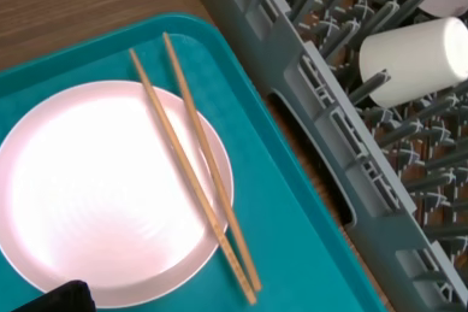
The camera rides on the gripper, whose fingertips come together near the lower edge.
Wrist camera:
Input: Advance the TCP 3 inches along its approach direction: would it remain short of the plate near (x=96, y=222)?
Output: yes
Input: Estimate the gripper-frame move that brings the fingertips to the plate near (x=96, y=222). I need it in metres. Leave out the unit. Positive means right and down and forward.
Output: (-0.153, 0.113, 0.198)
